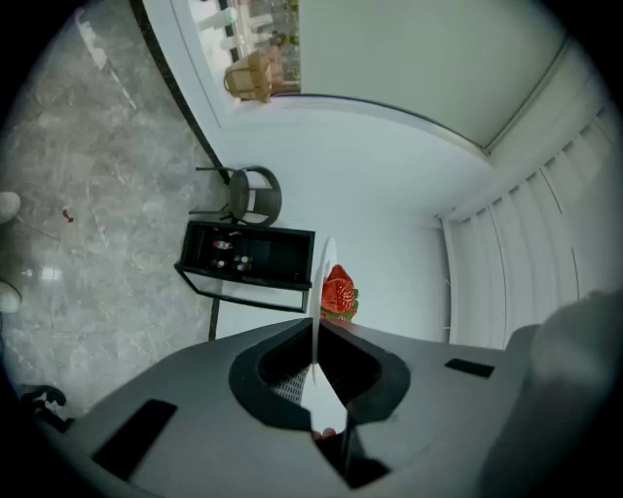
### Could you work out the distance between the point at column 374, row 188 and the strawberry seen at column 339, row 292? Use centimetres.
Estimated: 143.3cm.

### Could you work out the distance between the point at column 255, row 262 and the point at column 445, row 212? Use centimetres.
Estimated: 220.1cm.

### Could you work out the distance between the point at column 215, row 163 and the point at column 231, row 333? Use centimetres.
Estimated: 165.1cm.

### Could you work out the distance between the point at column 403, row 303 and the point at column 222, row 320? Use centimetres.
Estimated: 189.4cm.

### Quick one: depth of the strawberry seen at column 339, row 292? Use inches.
It's 4.7in away.

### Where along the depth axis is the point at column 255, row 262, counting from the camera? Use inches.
It's 46.9in away.

